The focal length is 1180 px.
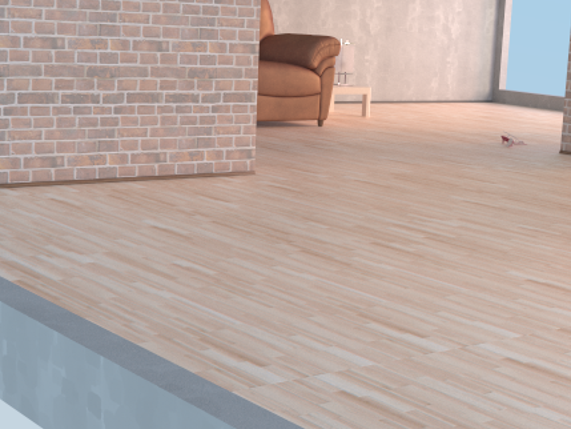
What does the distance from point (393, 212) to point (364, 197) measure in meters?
0.38

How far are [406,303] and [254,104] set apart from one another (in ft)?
8.73

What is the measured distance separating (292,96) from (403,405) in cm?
603

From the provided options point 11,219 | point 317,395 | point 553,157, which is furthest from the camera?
point 553,157

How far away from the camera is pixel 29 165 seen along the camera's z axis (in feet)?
17.4

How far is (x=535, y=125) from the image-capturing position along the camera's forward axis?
9607mm

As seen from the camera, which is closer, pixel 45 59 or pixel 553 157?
pixel 45 59

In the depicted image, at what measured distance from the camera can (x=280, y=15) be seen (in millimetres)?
10387

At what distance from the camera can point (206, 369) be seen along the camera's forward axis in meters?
2.77

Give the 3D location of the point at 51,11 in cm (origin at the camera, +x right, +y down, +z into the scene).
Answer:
(-102, -88, 526)

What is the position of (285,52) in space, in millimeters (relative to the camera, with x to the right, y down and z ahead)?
(4, -1187, 8725)

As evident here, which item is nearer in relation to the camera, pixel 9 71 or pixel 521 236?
pixel 521 236

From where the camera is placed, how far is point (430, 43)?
11473mm

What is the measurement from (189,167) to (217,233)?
1419mm

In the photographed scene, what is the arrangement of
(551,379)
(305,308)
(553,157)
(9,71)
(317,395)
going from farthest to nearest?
(553,157) → (9,71) → (305,308) → (551,379) → (317,395)

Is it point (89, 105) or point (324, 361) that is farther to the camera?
point (89, 105)

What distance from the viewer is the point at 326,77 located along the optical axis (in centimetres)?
860

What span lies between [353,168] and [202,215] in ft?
5.89

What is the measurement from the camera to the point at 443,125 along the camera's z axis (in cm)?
920

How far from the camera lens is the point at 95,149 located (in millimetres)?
5486

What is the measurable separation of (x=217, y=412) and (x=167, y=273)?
1694mm

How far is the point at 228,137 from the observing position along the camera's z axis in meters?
5.90

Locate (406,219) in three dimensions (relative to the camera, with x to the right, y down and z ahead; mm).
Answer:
(507, 20, 4915)
